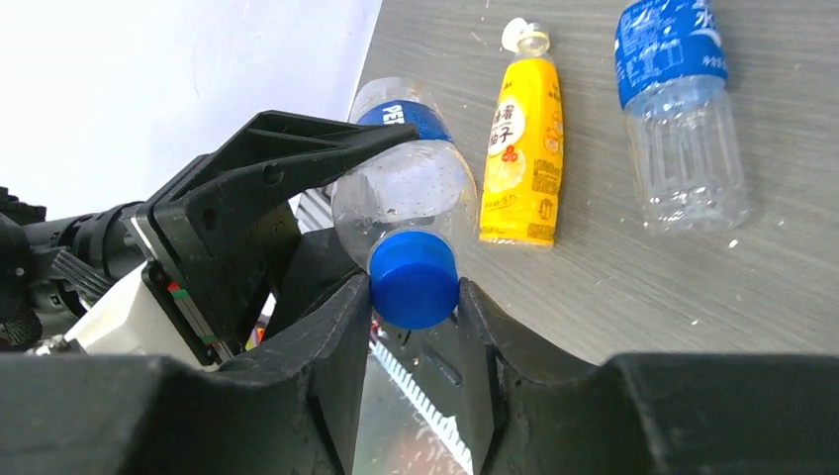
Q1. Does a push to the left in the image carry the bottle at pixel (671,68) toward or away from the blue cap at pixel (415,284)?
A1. Toward.

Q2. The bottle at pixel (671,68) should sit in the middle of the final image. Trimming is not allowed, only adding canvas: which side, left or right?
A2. Right.

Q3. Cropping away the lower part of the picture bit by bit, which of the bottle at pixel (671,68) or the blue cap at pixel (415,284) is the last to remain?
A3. The bottle.

